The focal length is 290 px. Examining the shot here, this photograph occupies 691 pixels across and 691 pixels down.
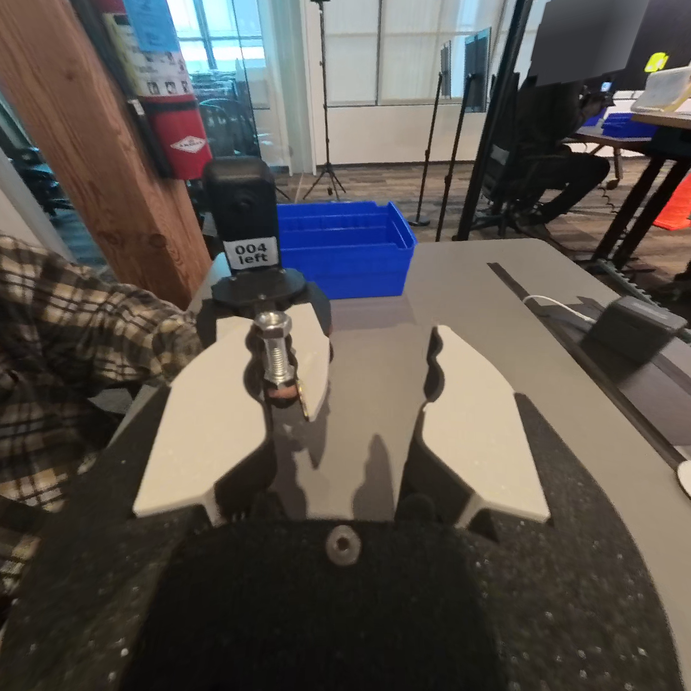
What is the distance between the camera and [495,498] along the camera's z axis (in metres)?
0.060

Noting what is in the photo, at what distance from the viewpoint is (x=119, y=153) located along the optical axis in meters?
0.544

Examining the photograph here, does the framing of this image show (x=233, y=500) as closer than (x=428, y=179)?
Yes

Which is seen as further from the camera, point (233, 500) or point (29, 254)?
point (29, 254)

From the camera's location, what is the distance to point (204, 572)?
46mm

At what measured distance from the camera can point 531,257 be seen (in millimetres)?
626

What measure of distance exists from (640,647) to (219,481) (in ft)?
0.245

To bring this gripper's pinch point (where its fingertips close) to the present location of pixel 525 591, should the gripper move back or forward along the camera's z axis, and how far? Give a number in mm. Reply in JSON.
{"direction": "back", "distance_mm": 99}

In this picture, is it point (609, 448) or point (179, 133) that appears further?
point (179, 133)

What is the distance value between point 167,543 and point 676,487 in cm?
42.2

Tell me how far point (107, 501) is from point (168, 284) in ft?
2.613

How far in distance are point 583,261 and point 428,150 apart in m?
1.511

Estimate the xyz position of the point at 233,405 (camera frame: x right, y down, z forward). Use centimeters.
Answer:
(-3.2, 1.7, 8.1)

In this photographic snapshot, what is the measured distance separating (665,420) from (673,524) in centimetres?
12.9

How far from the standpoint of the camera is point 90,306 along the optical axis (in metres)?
0.347

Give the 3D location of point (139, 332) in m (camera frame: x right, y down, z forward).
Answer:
(-0.243, -0.015, 0.343)

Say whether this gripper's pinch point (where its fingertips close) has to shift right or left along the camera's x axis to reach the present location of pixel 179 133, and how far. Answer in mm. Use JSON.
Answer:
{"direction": "left", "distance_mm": 328}

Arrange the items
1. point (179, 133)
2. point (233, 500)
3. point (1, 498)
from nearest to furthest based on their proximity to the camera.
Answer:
1. point (233, 500)
2. point (1, 498)
3. point (179, 133)

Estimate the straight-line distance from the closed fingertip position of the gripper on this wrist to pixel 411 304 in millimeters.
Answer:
383

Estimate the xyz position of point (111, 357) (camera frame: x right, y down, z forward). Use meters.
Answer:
(-0.289, 0.014, 0.357)

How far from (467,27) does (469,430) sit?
5602mm

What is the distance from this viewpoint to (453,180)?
13.002ft

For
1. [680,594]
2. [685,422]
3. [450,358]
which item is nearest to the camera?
[450,358]

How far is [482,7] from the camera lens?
355.5 centimetres

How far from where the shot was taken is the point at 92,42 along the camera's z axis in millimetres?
466

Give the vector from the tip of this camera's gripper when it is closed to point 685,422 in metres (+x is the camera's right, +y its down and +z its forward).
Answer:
(0.380, 0.095, 0.181)

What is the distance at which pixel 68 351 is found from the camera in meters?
0.340
